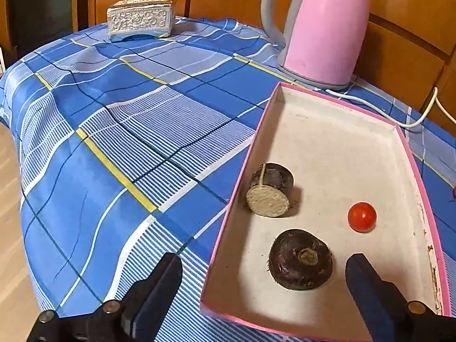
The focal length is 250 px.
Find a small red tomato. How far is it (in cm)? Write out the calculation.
Location: (362, 216)
Edges: (362, 201), (362, 232)
Span in the image = 232 - 201 = 31 px
Physical span ≈ 2.7 cm
Distance = focal length · physical span / span in the image = 250 · 2.7 / 31 = 21.8 cm
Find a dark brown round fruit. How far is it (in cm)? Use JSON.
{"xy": [300, 262], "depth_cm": 15.8}
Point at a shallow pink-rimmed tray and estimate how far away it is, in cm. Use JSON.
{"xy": [345, 156], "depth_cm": 28.6}
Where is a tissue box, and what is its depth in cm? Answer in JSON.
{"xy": [128, 17], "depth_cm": 42.9}
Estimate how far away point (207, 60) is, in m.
0.41
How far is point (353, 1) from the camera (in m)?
0.29
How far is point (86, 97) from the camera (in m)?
0.28
